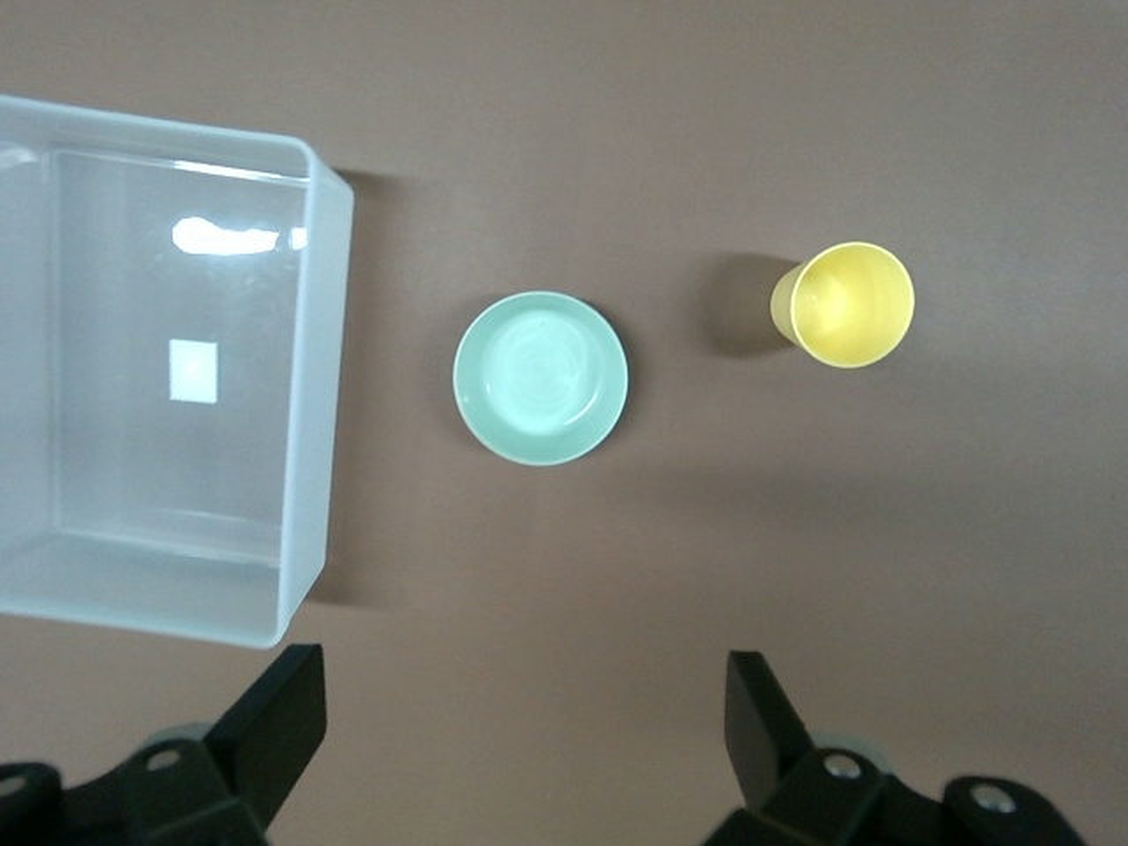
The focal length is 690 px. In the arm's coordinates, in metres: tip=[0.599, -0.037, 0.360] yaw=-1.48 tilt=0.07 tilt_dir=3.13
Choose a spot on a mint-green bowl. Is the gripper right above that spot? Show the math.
Mint-green bowl: pixel (538, 362)
Spot straight below the gripper: (559, 442)
Gap right in the image ≈ -0.015 m
Gap up in the image ≈ 0.060 m
Image right, in the arm's axes = (cos(yaw), sin(yaw)) = (cos(-1.48), sin(-1.48)) = (0.091, -0.996)
Image up, in the arm's axes = (-sin(yaw), cos(yaw)) = (0.996, 0.091)
Move = gap right × image right + gap up × image up = -0.015 × (0.091, -0.996) + 0.060 × (0.996, 0.091) = (0.058, 0.020) m
Target = tip + move = (0.599, -0.037) + (0.058, 0.020) = (0.657, -0.017) m
Length of the move = √(0.058² + 0.020²) = 0.061 m
Lined up (within 0.02 m)? 0.061 ≥ 0.02, so no
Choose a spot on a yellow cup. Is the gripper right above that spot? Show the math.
Yellow cup: pixel (843, 304)
Spot straight below the gripper: (559, 442)
Gap right in the image ≈ 0.208 m
Gap up in the image ≈ 0.099 m
Image right, in the arm's axes = (cos(yaw), sin(yaw)) = (cos(-1.48), sin(-1.48)) = (0.091, -0.996)
Image up, in the arm's axes = (-sin(yaw), cos(yaw)) = (0.996, 0.091)
Move = gap right × image right + gap up × image up = 0.208 × (0.091, -0.996) + 0.099 × (0.996, 0.091) = (0.118, -0.198) m
Target = tip + move = (0.599, -0.037) + (0.118, -0.198) = (0.717, -0.235) m
Length of the move = √(0.118² + (-0.198)²) = 0.230 m
Lined up (within 0.02 m)? 0.230 ≥ 0.02, so no
